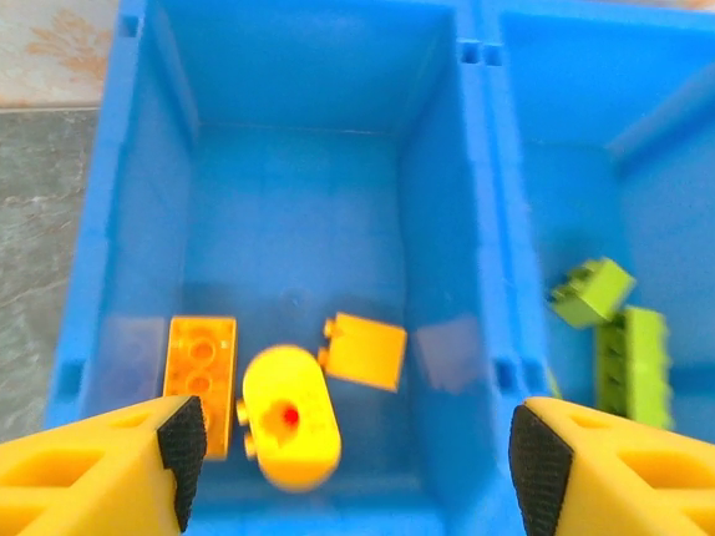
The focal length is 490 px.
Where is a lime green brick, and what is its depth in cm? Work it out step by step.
Location: (588, 299)
Endpoints: (567, 322), (616, 264)
Size in the image = √((616 - 567)² + (322 - 264)²) = 76 px
Actual size ≈ 4.3 cm
Distance from the camera = focal length × actual size / size in the image = 490 × 4.3 / 76 = 27.7 cm
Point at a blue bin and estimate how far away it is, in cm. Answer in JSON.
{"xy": [389, 150], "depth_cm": 31.3}
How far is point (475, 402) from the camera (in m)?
0.180
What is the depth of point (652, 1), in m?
0.285
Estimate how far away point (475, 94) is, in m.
0.205
